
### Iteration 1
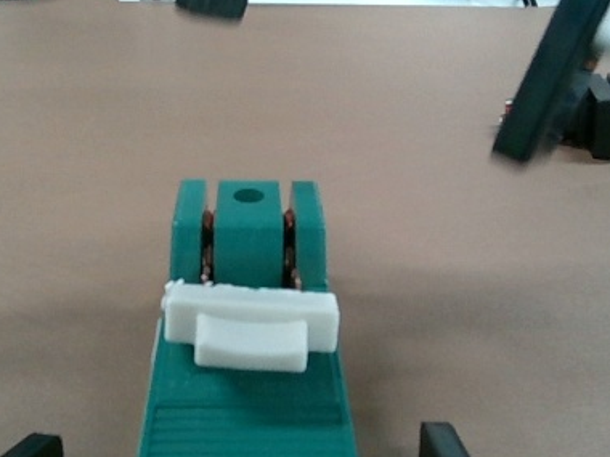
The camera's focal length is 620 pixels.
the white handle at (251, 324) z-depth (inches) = 5.2
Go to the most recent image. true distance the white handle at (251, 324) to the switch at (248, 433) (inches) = 0.9

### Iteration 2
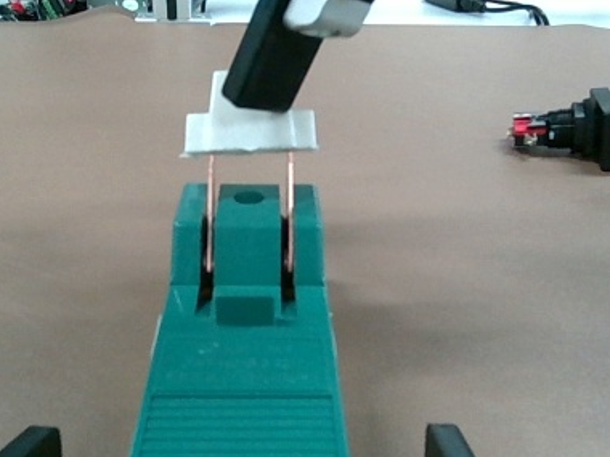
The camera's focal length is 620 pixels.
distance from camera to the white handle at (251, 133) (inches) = 7.3
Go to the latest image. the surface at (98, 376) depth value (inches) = 7.1
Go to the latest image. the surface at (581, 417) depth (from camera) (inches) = 6.9

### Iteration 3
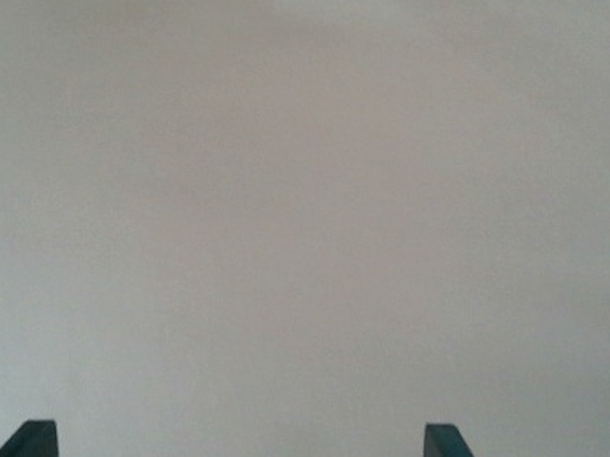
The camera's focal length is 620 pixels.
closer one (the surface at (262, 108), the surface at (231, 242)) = surface at (231, 242)
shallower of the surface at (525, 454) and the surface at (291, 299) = surface at (525, 454)
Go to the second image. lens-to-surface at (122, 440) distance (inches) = 6.3
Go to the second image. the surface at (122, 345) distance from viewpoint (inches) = 7.6
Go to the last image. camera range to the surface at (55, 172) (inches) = 16.7
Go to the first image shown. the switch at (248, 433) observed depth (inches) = 4.9
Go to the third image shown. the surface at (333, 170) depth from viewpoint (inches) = 16.5
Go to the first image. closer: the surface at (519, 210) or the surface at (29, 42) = surface at (519, 210)
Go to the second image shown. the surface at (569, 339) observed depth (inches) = 8.2
